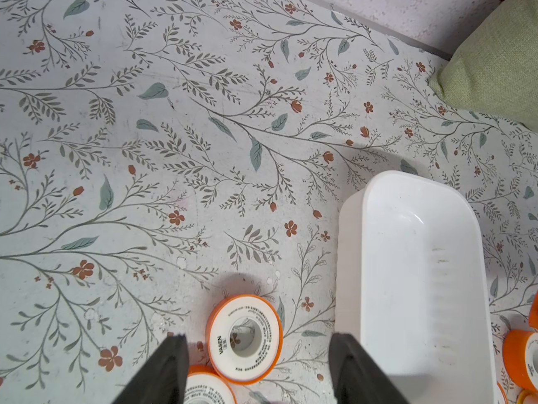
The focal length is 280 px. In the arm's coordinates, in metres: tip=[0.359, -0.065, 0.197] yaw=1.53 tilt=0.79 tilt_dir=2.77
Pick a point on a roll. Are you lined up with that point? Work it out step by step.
Roll: pixel (245, 328)
Where the gripper would land if it went straight down: (205, 300)
Offset right in the picture: about 0.038 m
Offset up in the picture: about -0.023 m
Picture right, in the arm's axes = (cos(yaw), sin(yaw)) = (cos(1.53), sin(1.53)) = (0.041, 0.999)
Picture up, in the arm's axes = (-sin(yaw), cos(yaw)) = (-0.999, 0.041)
Move = offset right * picture right + offset up * picture up = 0.038 * (0.041, 0.999) + (-0.023) * (-0.999, 0.041) = (0.025, 0.037) m
Goal = tip + move = (0.359, -0.065) + (0.025, 0.037) = (0.384, -0.028) m
Distance to move = sqrt(0.025^2 + 0.037^2) = 0.045 m
Lined up (within 0.02 m)? 0.045 >= 0.02, so no
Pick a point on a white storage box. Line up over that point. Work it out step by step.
White storage box: pixel (413, 307)
Where the gripper would land if it went straight down: (205, 300)
Offset right in the picture: about 0.248 m
Offset up in the picture: about -0.014 m
Picture right, in the arm's axes = (cos(yaw), sin(yaw)) = (cos(1.53), sin(1.53)) = (0.041, 0.999)
Picture up, in the arm's axes = (-sin(yaw), cos(yaw)) = (-0.999, 0.041)
Move = offset right * picture right + offset up * picture up = 0.248 * (0.041, 0.999) + (-0.014) * (-0.999, 0.041) = (0.024, 0.247) m
Goal = tip + move = (0.359, -0.065) + (0.024, 0.247) = (0.383, 0.182) m
Distance to move = sqrt(0.024^2 + 0.247^2) = 0.248 m
Lined up before moving (within 0.02 m)? 0.248 >= 0.02, so no
